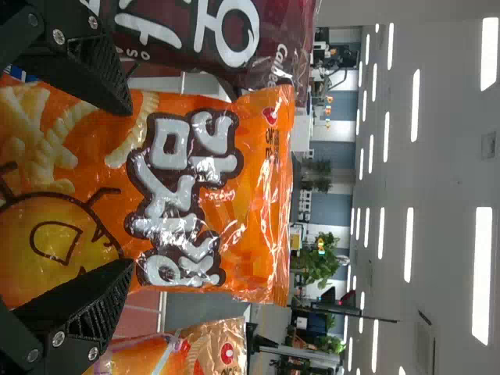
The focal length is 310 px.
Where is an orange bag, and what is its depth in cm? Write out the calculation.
Pixel: (177, 187)
Endpoints: (147, 92), (147, 287)
Size in pixels = 287 - 92 = 195 px
Physical size ≈ 12.3 cm
Distance = focal length · physical size / size in pixels = 310 · 12.3 / 195 = 19.6 cm
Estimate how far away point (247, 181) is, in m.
0.205
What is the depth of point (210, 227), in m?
0.200
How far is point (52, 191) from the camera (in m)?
0.172
